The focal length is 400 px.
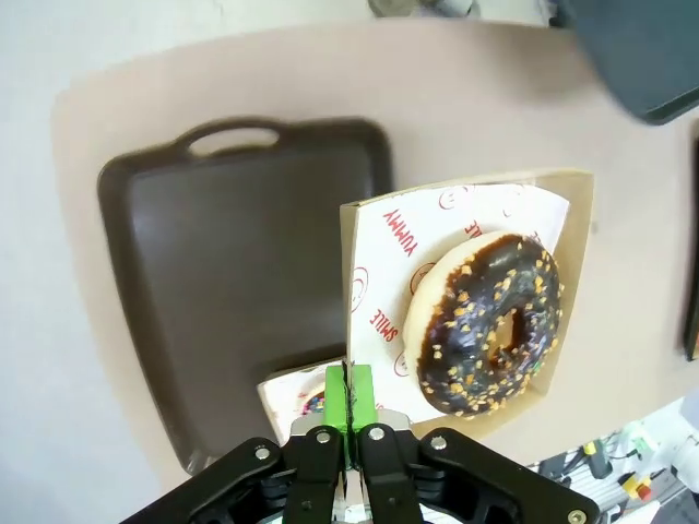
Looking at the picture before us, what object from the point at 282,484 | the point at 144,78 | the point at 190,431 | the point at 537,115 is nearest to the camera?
the point at 282,484

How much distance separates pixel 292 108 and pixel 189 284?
0.20m

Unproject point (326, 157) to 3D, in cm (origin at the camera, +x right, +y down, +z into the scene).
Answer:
(-2.2, -10.3, 36.2)

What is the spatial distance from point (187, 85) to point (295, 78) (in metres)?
0.11

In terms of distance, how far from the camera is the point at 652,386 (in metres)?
0.50

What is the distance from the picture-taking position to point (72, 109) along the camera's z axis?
1.054 ft

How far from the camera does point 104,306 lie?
378mm

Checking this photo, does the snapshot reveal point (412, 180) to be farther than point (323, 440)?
Yes

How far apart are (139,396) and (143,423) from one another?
4.0 centimetres

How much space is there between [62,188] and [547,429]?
0.69 m

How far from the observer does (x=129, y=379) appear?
1.320ft

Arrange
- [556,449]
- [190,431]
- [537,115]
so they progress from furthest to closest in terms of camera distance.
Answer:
[556,449] → [190,431] → [537,115]

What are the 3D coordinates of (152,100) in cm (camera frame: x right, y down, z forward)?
(-19.3, -16.3, 33.1)

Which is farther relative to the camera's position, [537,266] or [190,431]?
[190,431]

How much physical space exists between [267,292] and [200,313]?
0.248ft

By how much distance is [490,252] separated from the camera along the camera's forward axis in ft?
0.44

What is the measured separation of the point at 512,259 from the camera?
0.14 metres

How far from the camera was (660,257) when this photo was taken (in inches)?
17.08

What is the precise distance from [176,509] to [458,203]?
128 mm

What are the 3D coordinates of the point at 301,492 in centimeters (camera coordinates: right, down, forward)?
(-1.1, 5.4, 8.3)

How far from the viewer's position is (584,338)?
1.478 ft

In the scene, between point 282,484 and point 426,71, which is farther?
point 426,71

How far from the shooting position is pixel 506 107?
0.36 meters
